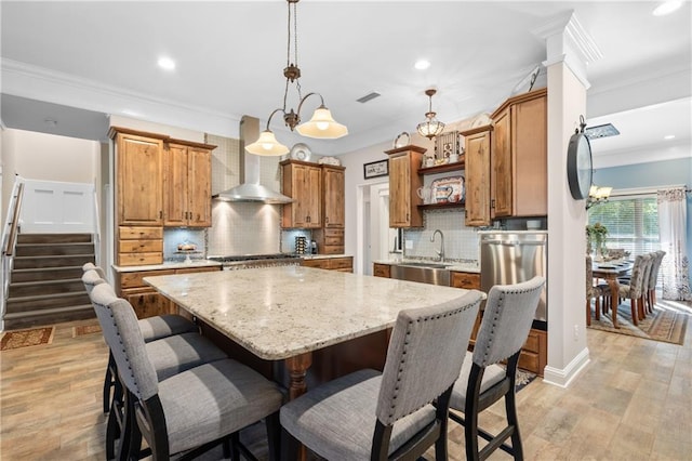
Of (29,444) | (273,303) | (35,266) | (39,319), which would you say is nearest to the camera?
(273,303)

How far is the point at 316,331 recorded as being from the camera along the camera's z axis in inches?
46.5

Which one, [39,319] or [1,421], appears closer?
[1,421]

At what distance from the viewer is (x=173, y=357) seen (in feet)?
5.58

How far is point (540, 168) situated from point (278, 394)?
2790 mm

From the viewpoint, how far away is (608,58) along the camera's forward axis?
313 cm

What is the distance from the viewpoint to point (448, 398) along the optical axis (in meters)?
1.18

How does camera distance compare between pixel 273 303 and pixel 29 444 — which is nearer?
pixel 273 303

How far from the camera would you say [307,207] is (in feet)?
18.4

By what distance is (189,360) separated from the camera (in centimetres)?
170

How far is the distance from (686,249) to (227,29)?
7.92 m

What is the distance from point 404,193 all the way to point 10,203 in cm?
626

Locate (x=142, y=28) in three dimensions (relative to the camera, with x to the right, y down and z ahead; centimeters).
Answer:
(-168, -166, 278)

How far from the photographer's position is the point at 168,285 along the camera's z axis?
2223 mm

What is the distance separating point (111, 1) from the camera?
2.45 m

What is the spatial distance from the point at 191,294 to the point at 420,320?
1.43 meters

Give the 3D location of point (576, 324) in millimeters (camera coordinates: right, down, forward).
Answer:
(2021, 819, 2955)

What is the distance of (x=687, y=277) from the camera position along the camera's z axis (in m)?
5.91

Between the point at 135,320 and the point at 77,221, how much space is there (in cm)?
797

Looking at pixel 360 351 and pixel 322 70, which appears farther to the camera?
pixel 322 70

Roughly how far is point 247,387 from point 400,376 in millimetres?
699

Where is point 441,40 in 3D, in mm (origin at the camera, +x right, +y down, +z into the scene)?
(837, -1659, 2951)

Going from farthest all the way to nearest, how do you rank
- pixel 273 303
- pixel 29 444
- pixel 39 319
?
1. pixel 39 319
2. pixel 29 444
3. pixel 273 303
